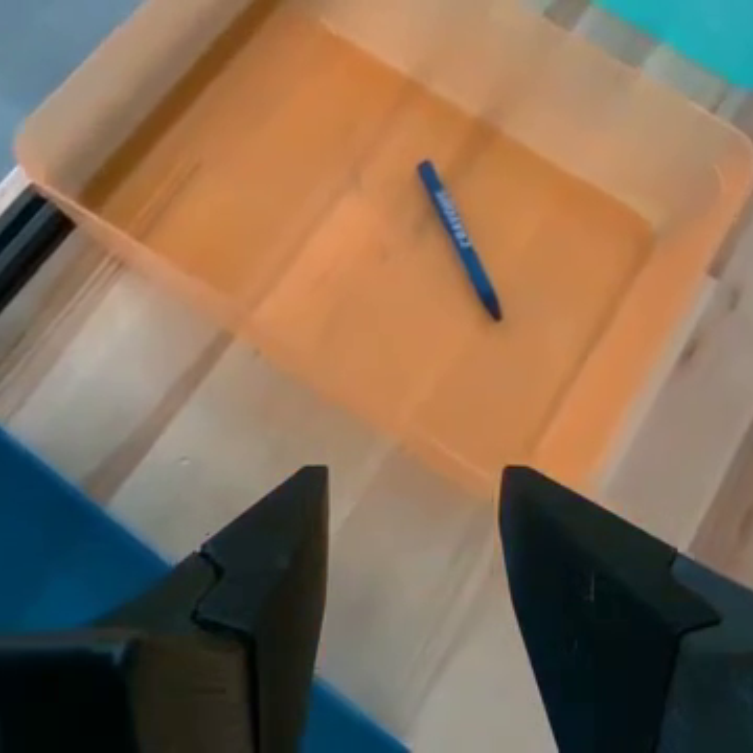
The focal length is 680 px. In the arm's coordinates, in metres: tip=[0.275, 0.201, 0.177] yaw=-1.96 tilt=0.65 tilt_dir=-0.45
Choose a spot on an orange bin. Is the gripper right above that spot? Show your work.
Orange bin: at (226, 145)
Where the gripper would land: (370, 559)
Gap right in the image: about -0.072 m
Gap up in the image: about 0.200 m
Image right, in the arm's axes = (cos(yaw), sin(yaw)) = (cos(-1.96), sin(-1.96)) = (-0.379, -0.925)
Image up, in the arm's axes = (-sin(yaw), cos(yaw)) = (0.925, -0.379)
Move = gap right * image right + gap up * image up = -0.072 * (-0.379, -0.925) + 0.200 * (0.925, -0.379) = (0.212, -0.009) m
Target = tip + move = (0.275, 0.201) + (0.212, -0.009) = (0.487, 0.192) m
Distance to move = sqrt(0.212^2 + (-0.009)^2) = 0.212 m
Lined up (within 0.02 m)? 0.212 >= 0.02, so no
